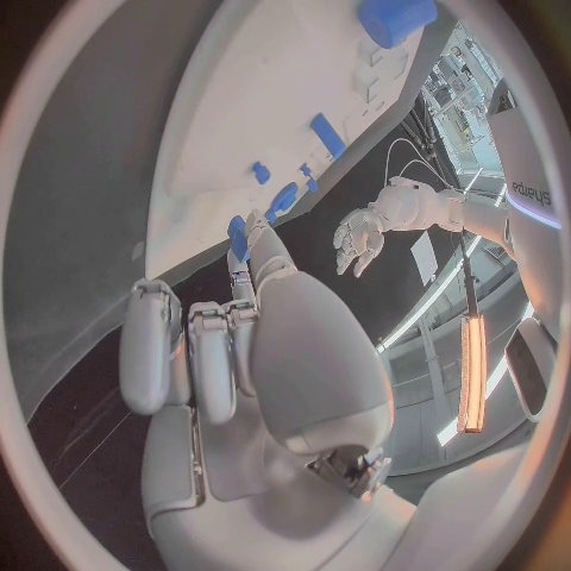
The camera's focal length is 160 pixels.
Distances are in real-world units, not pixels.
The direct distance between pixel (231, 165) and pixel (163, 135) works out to 5 centimetres.
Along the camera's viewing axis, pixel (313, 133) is 15 centimetres out.
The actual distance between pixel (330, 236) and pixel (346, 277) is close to 25 centimetres.
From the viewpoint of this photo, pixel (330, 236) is 99 centimetres away.
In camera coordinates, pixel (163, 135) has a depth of 6 centimetres.
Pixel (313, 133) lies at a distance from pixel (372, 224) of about 23 centimetres.
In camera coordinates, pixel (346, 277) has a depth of 103 centimetres.
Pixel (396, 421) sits 177 centimetres from the camera.
